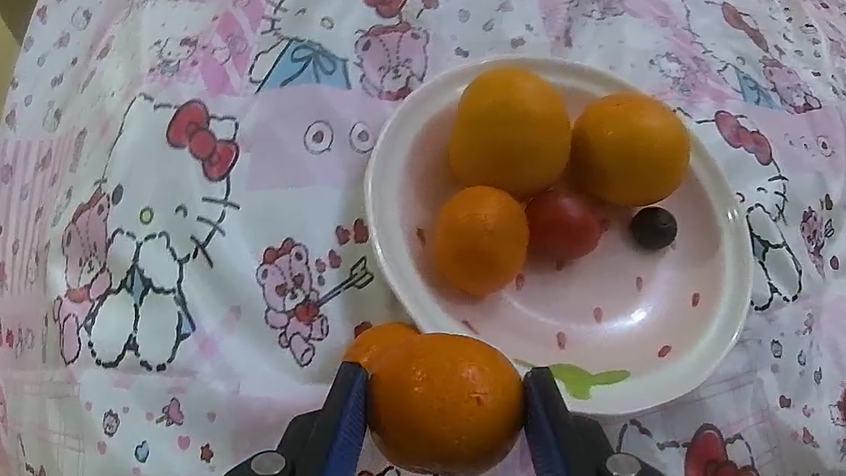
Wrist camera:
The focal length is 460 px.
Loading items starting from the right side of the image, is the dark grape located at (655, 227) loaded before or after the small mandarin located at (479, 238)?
before
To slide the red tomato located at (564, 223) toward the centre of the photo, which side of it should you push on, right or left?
right
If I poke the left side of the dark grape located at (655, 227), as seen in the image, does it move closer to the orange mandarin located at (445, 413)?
no
